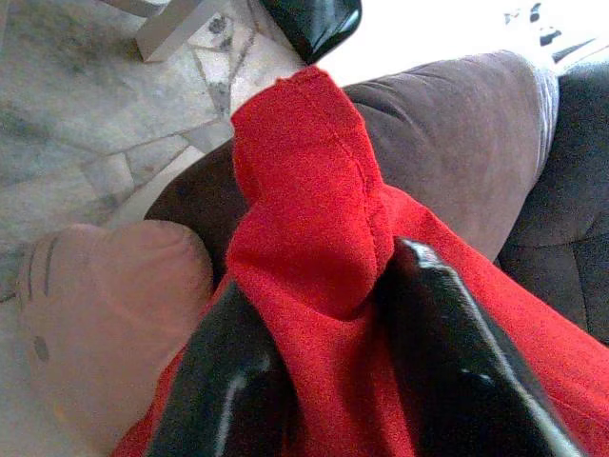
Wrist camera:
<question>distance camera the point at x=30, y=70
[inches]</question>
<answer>around 22.2in</answer>
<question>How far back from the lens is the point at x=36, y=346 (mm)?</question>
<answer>around 464mm</answer>
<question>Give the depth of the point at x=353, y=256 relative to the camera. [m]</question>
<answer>around 0.067m</answer>
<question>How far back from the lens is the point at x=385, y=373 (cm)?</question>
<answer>around 7.8cm</answer>
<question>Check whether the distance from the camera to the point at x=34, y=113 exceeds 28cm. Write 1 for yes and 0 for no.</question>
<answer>1</answer>
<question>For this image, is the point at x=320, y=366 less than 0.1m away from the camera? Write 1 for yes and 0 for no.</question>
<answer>1</answer>
